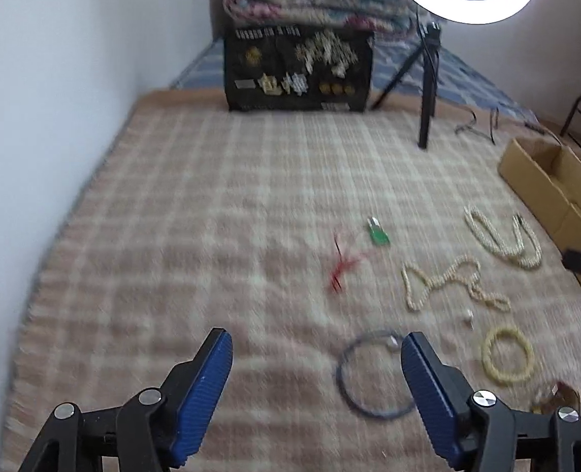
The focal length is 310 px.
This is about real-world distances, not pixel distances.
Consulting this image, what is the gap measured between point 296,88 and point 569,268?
0.436 metres

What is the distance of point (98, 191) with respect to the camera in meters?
0.338

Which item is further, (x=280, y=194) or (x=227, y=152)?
(x=227, y=152)

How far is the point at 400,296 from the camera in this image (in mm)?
258

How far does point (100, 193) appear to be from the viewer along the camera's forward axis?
1.101 feet

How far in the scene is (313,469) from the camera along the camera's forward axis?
0.544 feet

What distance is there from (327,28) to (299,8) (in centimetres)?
69.5

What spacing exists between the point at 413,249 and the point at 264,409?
20.5 cm

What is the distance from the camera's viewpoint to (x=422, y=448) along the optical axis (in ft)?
0.562

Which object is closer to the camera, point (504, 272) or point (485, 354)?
point (485, 354)

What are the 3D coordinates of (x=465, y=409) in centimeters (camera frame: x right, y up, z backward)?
(4.5, -4.4, -6.2)

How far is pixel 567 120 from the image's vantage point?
1.351m

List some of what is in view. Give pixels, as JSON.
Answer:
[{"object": "dark hoop bangle", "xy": [372, 377]}]

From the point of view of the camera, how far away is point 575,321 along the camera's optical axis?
229 mm

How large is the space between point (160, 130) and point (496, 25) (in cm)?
186.1

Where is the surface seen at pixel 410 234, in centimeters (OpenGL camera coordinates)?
(12.4, 0.2, -30.8)

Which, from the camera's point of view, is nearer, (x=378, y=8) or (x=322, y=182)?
(x=322, y=182)

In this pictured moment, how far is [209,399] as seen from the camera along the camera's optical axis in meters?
0.088
